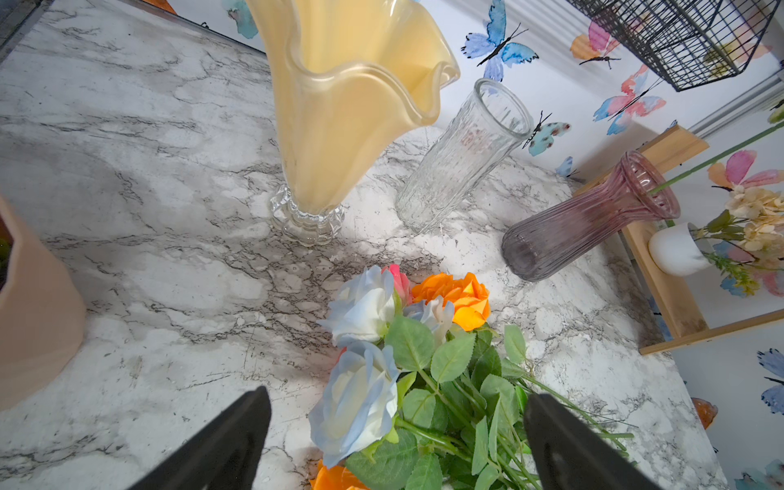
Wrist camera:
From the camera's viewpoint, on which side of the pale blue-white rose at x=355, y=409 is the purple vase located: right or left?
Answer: right
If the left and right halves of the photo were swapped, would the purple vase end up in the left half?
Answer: yes
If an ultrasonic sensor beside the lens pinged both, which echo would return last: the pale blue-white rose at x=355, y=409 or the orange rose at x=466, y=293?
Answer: the orange rose
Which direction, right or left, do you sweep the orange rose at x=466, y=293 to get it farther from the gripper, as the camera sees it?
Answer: right
